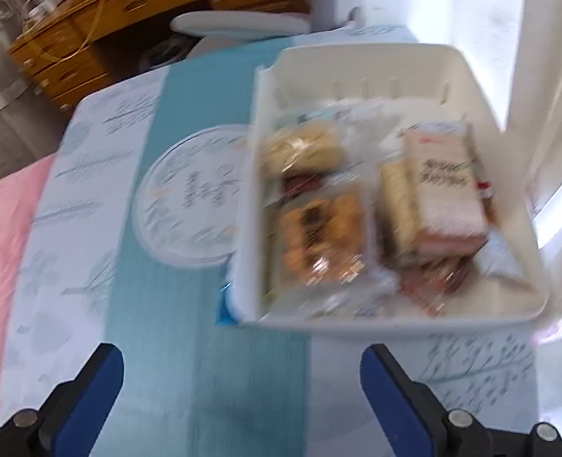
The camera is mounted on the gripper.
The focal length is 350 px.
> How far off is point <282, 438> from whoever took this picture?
I'd say 26.1 centimetres.
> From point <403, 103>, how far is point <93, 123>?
My estimate is 51.6 centimetres.
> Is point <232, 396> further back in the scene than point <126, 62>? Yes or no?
No.
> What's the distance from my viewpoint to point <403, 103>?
Somewhere near 41.0 centimetres.
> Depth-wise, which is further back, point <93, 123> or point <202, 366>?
I think point <93, 123>.
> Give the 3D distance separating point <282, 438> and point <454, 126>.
About 35.2 centimetres, straight-line.
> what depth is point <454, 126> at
I'd say 32.3 centimetres.
